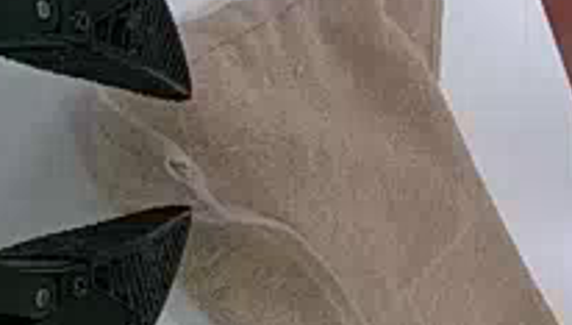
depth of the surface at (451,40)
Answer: The surface at (451,40) sits about 0.45 m away.
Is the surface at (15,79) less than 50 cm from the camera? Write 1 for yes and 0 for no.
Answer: 1
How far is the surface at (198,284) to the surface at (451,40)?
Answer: Around 0.27 m, point to point.
